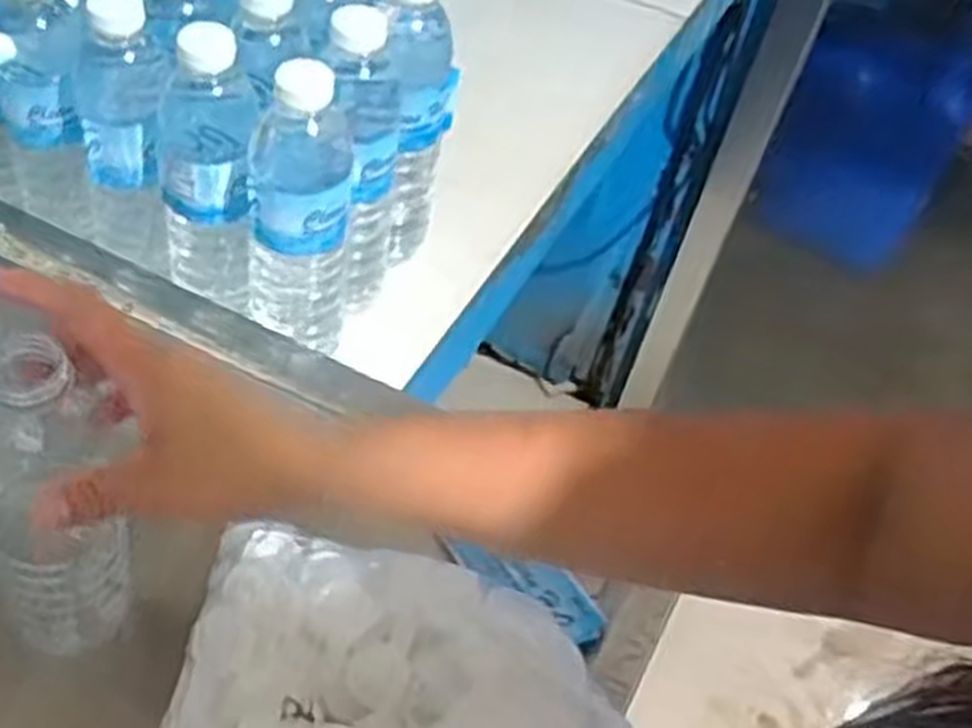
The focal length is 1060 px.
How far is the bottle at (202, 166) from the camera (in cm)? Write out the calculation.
Opposite edges: (218, 21), (198, 296)
Actual size ≈ 16.1 cm
Apparent size = √((218 − 198)² + (296 − 21)²) = 276 px
Depth = focal length × actual size ÷ apparent size = 1060 × 16.1 ÷ 276 = 61.8 cm
